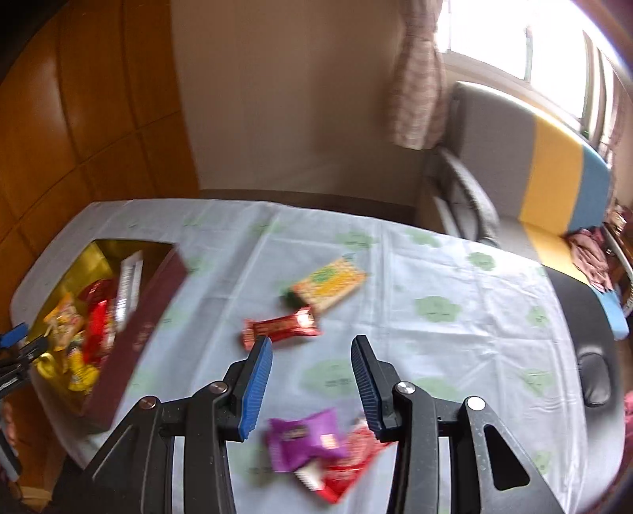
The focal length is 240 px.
Estimate how far the spot at pixel (x=335, y=174) lies from the spot at pixel (x=398, y=214) in the physical scene. No need to be exact.
0.42 meters
Estimate how far the spot at pixel (x=242, y=448) lies from the spot at pixel (x=111, y=206) in the physical scene. No need to be exact.
0.79 meters
Estimate how far the spot at pixel (x=389, y=204) lies from the spot at pixel (x=260, y=365) in the physical scene. No need to be exact.
1.38 meters
Work out how far the spot at pixel (x=398, y=214) is from the camera's viewpoint. No need to be exact.
1.27 meters
I want the one farther from the camera, the spot at pixel (x=335, y=174) or the spot at pixel (x=266, y=330).
the spot at pixel (x=335, y=174)
